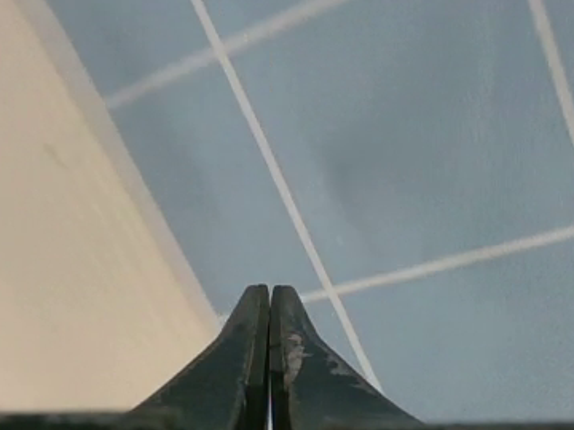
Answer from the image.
- The spot at pixel <35, 398> is how far from the camera? No need to be exact.
- 26 centimetres.
- How far away from the viewer does the spot at pixel <523, 269> sit? No need to be exact.
- 18 centimetres.
- Which one's further back, the spot at pixel <109, 179> or the cloth at pixel <477, 109>?
- The spot at pixel <109, 179>.
